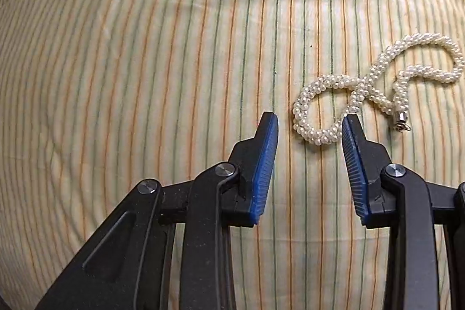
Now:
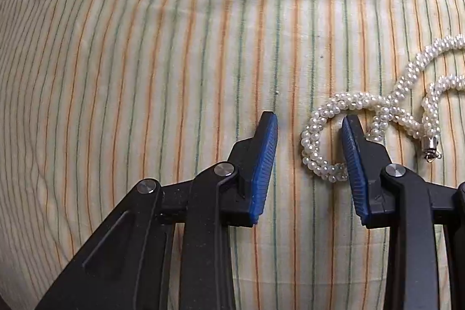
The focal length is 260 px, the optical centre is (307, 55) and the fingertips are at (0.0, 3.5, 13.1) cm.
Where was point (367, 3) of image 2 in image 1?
[348, 4]
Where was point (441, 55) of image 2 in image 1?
[410, 48]
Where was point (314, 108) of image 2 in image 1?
[305, 86]
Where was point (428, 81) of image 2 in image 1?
[398, 68]
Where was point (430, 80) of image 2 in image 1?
[400, 68]
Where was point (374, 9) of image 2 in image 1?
[354, 9]
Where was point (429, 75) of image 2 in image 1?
[399, 63]
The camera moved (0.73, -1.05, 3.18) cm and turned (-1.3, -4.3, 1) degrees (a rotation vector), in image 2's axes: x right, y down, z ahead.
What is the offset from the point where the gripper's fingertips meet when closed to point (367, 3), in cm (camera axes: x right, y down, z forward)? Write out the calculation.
Match in image 1: (348, 4)
Lens distortion: small
Without the rotation = (348, 4) rotated by (1.3, 4.3, -1) degrees = (368, -4)
Disparity in y = -4 - 3 = -7 px, too small to triangulate
Depth ≈ 14.9 cm
Right of the camera = (x - centre x) · depth / focal length = (367 - 307) · 14.9 / 260 = 3.4 cm
Down from the camera = (y - centre y) · depth / focal length = (3 - 55) · 14.9 / 260 = -3.0 cm
Offset = (right, down, depth) - fingertips = (3.4, -3.0, 14.9) - (0.0, 3.5, 13.1) = (3.4, -6.5, 1.8) cm
Would the fingertips close on that exact spot? no
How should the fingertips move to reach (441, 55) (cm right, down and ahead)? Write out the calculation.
Match in image 1: (410, 48)
Lens distortion: large, but it mostly cancels out here
Without the rotation = (410, 48) rotated by (1.3, 4.3, -1) degrees = (433, 40)
Disparity in y = 40 - 55 = -15 px
Pixels from centre = 40 - 55 = -15 px
Depth = (focal length · move down - pixels from centre · move ahead) / disparity = (260 · (-1.05) - (-15) · 3.18) / (-15) = (-273 - (-47.7)) / (-15) = -225.3 / (-15) = 15.0 cm
Right of the camera ≈ 8.5 cm
Down from the camera ≈ 0.0 cm
Offset = (right, down, depth) - fingertips = (8.5, 0.0, 15.0) - (0.0, 3.5, 13.1) = (8.5, -3.5, 1.9) cm
Would the fingertips close on that exact spot? no
